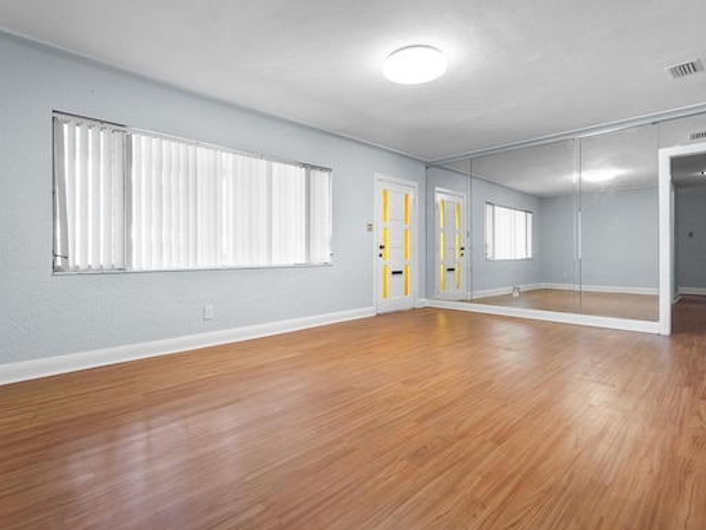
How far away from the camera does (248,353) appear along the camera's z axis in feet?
12.5

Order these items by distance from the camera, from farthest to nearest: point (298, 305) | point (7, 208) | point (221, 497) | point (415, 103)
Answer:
point (298, 305) → point (415, 103) → point (7, 208) → point (221, 497)

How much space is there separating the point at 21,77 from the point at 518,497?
4.27 meters

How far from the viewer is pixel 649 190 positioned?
191 inches

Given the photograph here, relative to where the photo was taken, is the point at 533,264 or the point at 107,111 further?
the point at 533,264

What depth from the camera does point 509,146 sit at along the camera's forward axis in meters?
5.80

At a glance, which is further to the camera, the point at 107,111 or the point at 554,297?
the point at 554,297

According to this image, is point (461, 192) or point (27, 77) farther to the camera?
point (461, 192)

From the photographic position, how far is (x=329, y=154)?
17.4 feet

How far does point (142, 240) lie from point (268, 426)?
238 cm

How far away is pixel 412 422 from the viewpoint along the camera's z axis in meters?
2.21

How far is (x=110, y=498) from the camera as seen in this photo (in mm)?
1600

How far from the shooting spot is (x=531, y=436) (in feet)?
6.56

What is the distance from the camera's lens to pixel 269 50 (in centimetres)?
312

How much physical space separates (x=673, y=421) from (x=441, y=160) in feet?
17.6

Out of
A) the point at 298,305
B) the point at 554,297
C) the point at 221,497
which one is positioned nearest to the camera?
the point at 221,497

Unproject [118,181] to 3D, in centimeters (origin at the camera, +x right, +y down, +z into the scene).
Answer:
(-205, -75, 354)

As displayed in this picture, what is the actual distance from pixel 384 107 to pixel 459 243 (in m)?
3.63

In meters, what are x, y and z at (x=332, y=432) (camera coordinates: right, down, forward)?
(-0.10, 0.90, 2.12)

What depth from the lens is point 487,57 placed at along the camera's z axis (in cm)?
313

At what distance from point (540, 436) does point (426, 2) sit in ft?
8.83

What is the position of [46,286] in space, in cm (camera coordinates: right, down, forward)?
(-241, 16, 322)

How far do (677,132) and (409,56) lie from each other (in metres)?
3.69
